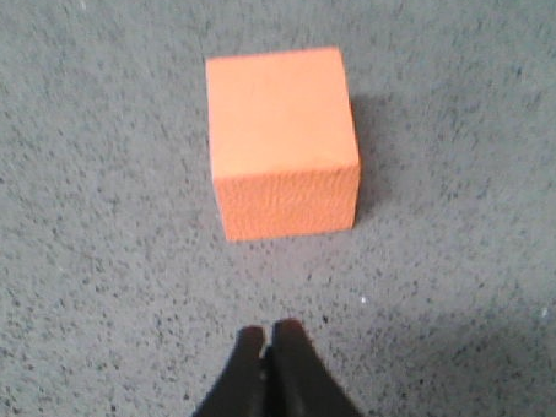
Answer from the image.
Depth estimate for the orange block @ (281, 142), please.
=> 24.1cm
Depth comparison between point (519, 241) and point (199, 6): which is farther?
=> point (199, 6)
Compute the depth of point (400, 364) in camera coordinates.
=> 25.7cm
